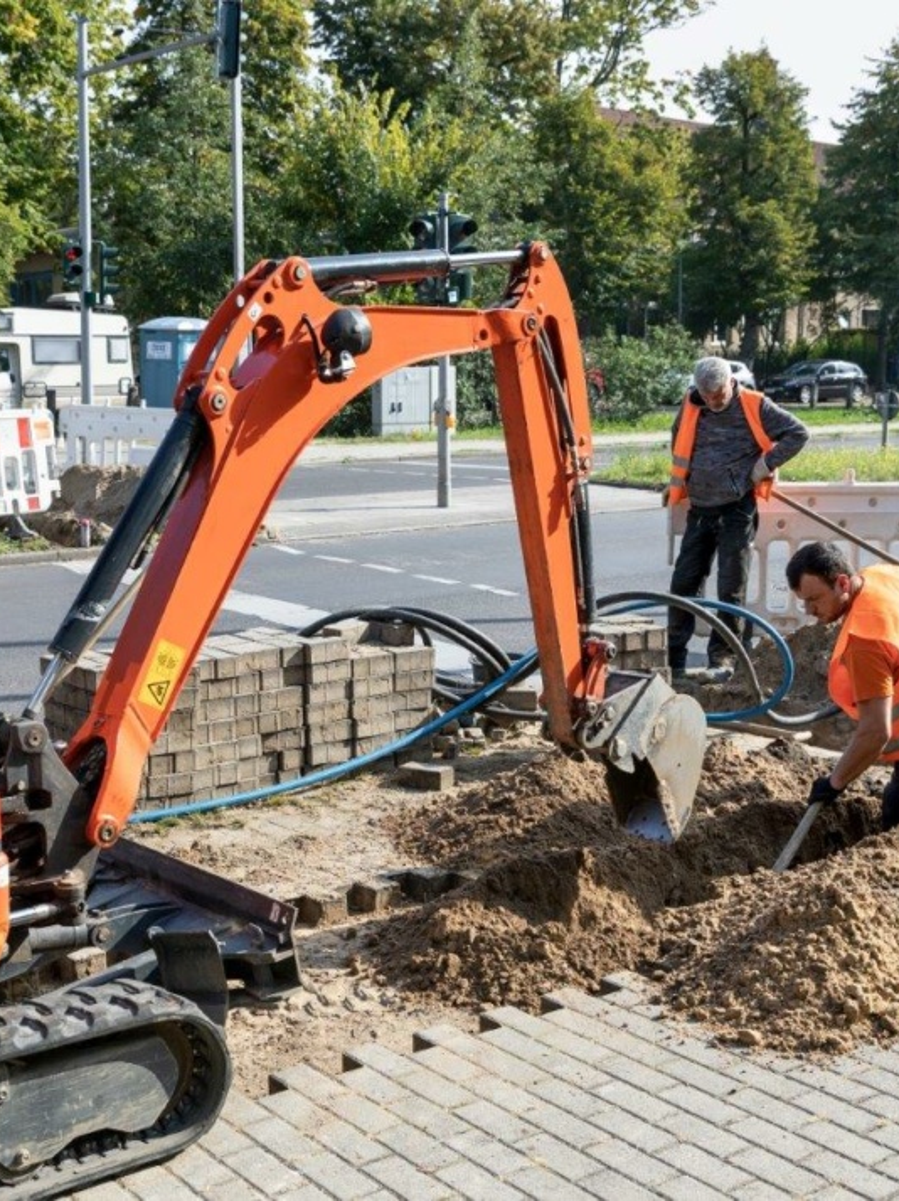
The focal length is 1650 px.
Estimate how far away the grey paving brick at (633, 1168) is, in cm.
439.8
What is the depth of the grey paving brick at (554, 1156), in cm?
444.1
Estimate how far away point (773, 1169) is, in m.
4.348
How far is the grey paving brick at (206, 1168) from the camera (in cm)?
438.7
